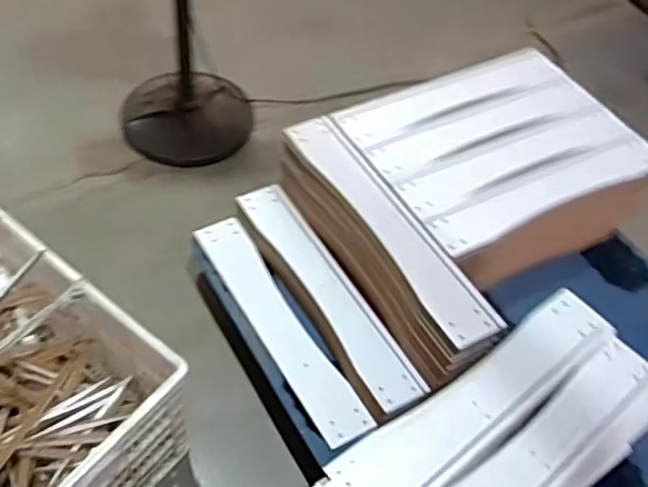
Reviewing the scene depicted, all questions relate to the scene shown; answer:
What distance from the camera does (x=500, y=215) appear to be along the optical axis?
1.447 m

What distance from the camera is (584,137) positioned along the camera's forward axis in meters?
1.573

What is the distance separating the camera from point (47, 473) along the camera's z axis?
1.215 m

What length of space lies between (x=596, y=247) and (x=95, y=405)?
4.430 feet

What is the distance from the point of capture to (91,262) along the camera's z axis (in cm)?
162.4

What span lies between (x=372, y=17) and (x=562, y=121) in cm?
132.0

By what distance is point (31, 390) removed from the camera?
1.203 meters

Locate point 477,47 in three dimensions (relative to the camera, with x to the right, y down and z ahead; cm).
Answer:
(56.2, -72.4, 253.9)

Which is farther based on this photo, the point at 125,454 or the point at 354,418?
the point at 354,418

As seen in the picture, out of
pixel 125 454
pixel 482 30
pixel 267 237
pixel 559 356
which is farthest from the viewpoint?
pixel 482 30

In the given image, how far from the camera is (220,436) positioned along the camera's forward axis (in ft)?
5.066

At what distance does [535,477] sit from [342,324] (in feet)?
1.659

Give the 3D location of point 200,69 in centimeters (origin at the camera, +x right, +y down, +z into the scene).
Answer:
(-37.4, -51.5, 192.0)

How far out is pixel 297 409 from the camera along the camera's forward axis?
138.2 cm

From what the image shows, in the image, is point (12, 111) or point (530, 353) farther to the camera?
point (12, 111)

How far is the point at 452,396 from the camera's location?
1.185 meters

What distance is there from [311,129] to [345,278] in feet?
1.179

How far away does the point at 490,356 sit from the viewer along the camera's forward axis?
1.258 meters

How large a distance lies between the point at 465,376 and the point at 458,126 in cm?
64.6

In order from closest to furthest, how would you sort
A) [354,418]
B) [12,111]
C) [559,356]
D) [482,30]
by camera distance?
[559,356], [354,418], [12,111], [482,30]

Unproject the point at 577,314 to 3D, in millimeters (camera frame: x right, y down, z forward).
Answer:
(502, 146, 1322)

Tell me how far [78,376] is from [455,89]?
117.9 cm

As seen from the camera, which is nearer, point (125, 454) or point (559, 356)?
point (125, 454)
